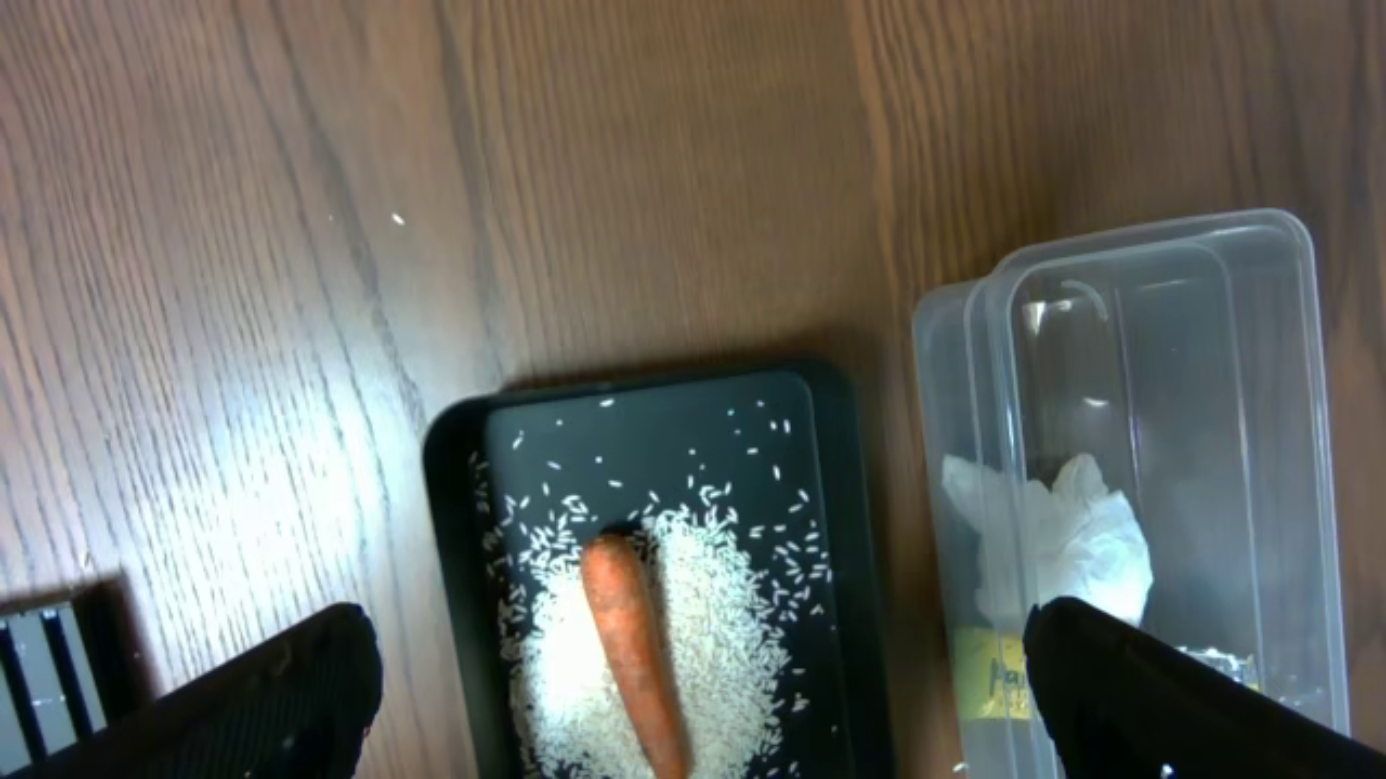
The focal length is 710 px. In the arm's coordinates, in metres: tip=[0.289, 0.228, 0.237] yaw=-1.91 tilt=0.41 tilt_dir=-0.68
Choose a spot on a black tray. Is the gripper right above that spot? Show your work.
Black tray: at (633, 423)
Where the gripper would land: (622, 423)
Offset right in the picture ≈ 0.005 m
Offset up in the picture ≈ 0.000 m
Picture right, in the arm's axes = (cos(yaw), sin(yaw)) = (cos(-1.91), sin(-1.91)) = (-0.333, -0.943)
Picture up, in the arm's axes = (-sin(yaw), cos(yaw)) = (0.943, -0.333)
Move = offset right × picture right + offset up × picture up = 0.005 × (-0.333, -0.943) + 0.000 × (0.943, -0.333) = (-0.002, -0.005) m
Target = tip + move = (0.289, 0.228) + (-0.002, -0.005) = (0.287, 0.223) m
Distance to move = √((-0.002)² + (-0.005)²) = 0.005 m
Lined up (within 0.02 m)? 0.005 < 0.02, so yes
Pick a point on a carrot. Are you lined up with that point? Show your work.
Carrot: at (618, 596)
Where the gripper would land: (622, 423)
Offset right in the picture ≈ -0.003 m
Offset up in the picture ≈ -0.076 m
Picture right, in the arm's axes = (cos(yaw), sin(yaw)) = (cos(-1.91), sin(-1.91)) = (-0.333, -0.943)
Picture up, in the arm's axes = (-sin(yaw), cos(yaw)) = (0.943, -0.333)
Move = offset right × picture right + offset up × picture up = -0.003 × (-0.333, -0.943) + (-0.076) × (0.943, -0.333) = (-0.071, 0.028) m
Target = tip + move = (0.289, 0.228) + (-0.071, 0.028) = (0.218, 0.256) m
Distance to move = √((-0.071)² + 0.028²) = 0.076 m
Lined up (within 0.02 m)? 0.076 ≥ 0.02, so no
